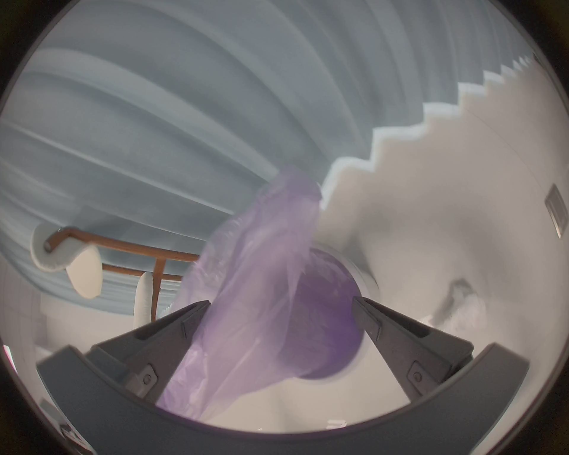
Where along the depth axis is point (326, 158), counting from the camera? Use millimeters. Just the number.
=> 451
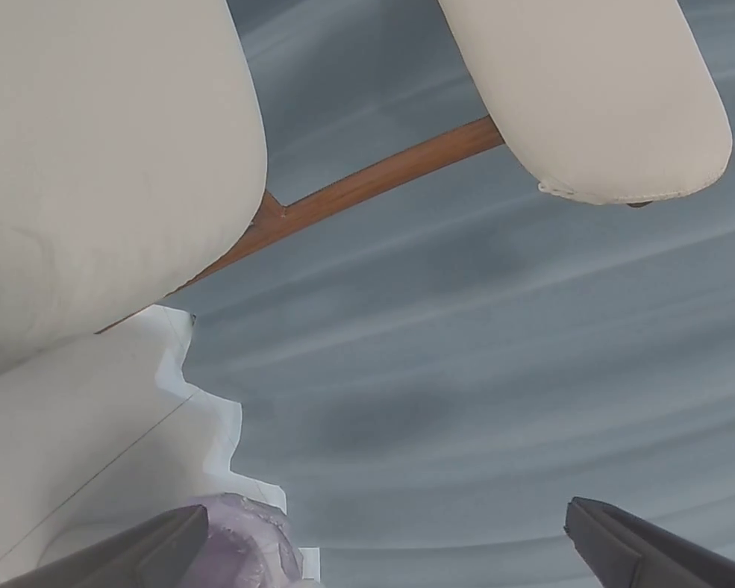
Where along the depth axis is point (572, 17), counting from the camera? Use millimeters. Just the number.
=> 205
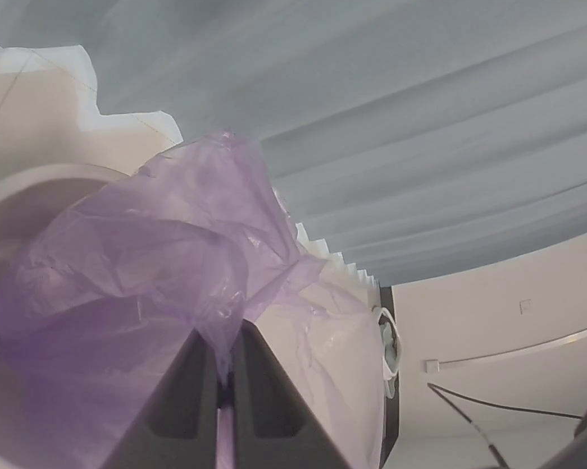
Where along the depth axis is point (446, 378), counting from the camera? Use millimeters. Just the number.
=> 1830
